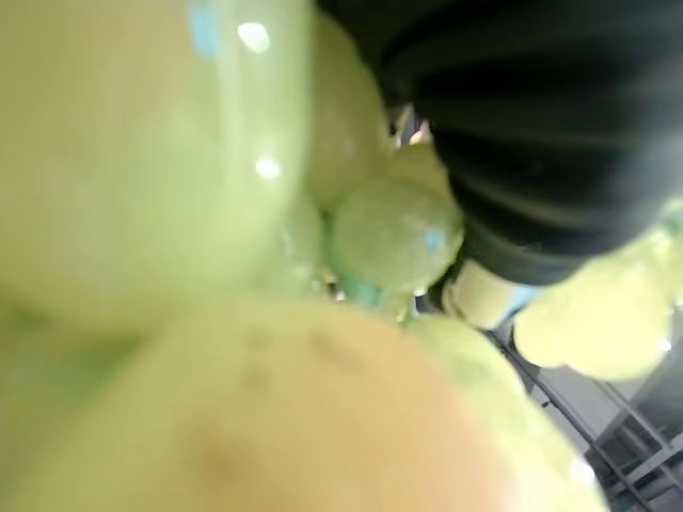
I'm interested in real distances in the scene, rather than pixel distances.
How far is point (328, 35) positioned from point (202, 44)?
0.079ft

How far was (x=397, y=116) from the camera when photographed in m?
0.07

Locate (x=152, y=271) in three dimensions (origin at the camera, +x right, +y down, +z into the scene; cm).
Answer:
(-3.9, -0.1, 6.7)

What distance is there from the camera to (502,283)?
0.08 meters

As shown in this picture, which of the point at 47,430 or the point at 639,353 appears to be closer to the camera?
the point at 47,430

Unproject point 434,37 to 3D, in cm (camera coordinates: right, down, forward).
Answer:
(1.4, -3.9, 5.4)

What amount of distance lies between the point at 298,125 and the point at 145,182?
0.094ft

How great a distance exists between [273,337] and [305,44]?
0.183 feet

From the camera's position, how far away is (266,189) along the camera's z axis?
2.45 inches

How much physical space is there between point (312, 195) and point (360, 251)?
1.5 centimetres

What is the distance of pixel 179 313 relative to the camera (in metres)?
0.07

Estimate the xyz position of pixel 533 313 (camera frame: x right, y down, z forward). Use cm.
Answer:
(5.0, 1.0, 9.0)

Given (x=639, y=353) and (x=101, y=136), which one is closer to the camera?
(x=101, y=136)

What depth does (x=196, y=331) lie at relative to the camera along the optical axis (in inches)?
2.63

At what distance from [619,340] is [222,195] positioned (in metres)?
0.09

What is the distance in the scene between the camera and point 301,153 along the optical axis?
0.06 meters

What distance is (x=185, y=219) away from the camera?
60 millimetres

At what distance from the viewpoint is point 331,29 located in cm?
6.3

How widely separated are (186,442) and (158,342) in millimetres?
22

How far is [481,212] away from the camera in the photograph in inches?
2.52
